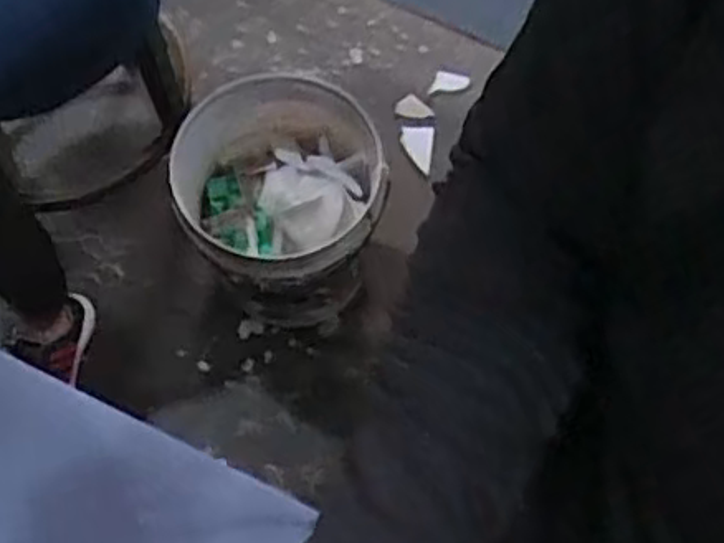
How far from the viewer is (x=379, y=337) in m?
1.610

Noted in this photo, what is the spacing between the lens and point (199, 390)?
1.627 m

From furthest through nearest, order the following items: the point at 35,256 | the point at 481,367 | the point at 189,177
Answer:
the point at 189,177
the point at 35,256
the point at 481,367

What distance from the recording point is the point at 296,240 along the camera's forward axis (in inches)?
57.64

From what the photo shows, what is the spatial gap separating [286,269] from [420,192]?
378 mm

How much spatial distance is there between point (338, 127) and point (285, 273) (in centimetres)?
28.0

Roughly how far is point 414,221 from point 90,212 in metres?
0.553

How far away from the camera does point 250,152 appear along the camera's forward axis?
4.785 feet

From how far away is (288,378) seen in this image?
5.207ft

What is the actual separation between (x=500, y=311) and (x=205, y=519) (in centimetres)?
42.3

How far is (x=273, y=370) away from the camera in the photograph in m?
1.595

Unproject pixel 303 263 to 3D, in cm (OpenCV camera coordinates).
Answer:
(-8.0, -1.1, 130.9)

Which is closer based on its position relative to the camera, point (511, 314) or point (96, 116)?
point (511, 314)

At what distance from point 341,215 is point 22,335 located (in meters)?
0.559

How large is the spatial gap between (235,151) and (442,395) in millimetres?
1105

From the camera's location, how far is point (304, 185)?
1443 mm

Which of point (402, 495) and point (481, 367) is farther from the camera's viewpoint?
point (481, 367)

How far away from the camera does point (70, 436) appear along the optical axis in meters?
0.781

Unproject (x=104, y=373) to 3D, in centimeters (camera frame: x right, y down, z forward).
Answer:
(-42.9, 17.1, 160.1)

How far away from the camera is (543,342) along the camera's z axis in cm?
40.5

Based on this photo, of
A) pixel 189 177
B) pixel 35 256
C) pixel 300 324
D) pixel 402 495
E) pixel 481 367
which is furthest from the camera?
pixel 300 324

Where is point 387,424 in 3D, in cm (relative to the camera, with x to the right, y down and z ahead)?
(1.0, 5.9, 36.8)

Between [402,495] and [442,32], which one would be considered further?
[442,32]
